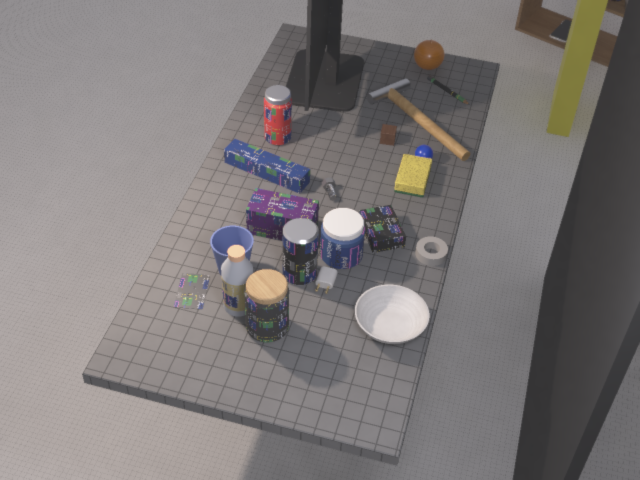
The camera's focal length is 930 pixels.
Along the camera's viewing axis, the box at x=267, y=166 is 196 cm out.
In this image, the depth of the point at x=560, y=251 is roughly 241 cm.
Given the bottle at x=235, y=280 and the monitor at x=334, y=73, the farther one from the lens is the monitor.
